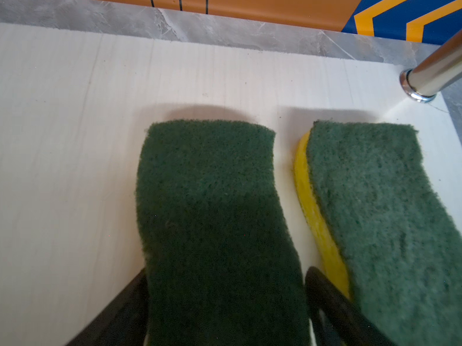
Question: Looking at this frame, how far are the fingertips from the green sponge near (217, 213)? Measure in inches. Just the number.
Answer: 1.3

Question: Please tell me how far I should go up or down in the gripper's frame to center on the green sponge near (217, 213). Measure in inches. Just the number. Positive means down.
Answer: -1.2

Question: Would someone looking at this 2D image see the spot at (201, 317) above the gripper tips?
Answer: no

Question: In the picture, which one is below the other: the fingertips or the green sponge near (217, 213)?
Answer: the fingertips

